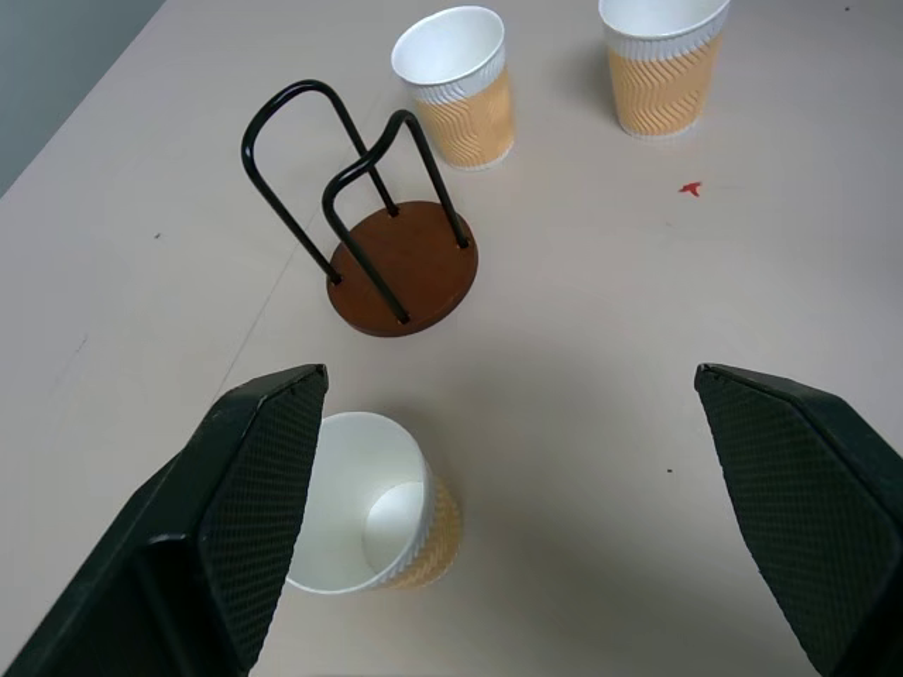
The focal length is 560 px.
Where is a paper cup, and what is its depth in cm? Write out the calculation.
Position in the image: (449, 55)
Edge pixels: (412, 94), (509, 83)
Size in the image = √((509 − 412)² + (94 − 83)²) = 98 px
Actual size ≈ 6.5 cm
Depth = focal length × actual size / size in the image = 560 × 6.5 / 98 = 37.1 cm
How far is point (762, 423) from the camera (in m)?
0.083
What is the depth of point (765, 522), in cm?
8.3
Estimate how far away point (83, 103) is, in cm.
63.2
